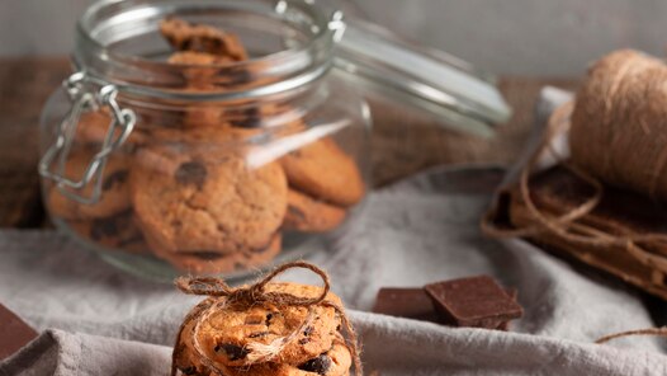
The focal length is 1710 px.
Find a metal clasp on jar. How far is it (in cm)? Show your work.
Position in the image: (67, 130)
Edge pixels: (69, 197), (100, 81)
Apparent span = √((100 - 69)² + (197 - 81)²) = 120 px
True span ≈ 5.4 cm
Distance = focal length · true span / apparent span = 1710 · 5.4 / 120 = 77.0 cm
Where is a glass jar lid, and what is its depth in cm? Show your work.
Position in the image: (420, 78)
Edge pixels: (332, 23), (509, 118)
Apparent span = √((509 - 332)² + (118 - 23)²) = 201 px
True span ≈ 10.3 cm
Distance = focal length · true span / apparent span = 1710 · 10.3 / 201 = 87.6 cm
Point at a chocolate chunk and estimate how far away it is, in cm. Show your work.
Position in the image: (473, 302)
Edge pixels: (427, 294), (523, 311)
Apparent span = √((523 - 427)² + (311 - 294)²) = 97 px
True span ≈ 4.2 cm
Distance = focal length · true span / apparent span = 1710 · 4.2 / 97 = 74.0 cm
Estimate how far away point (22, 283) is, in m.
0.795
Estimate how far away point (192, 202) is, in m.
0.747
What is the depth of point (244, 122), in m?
0.764
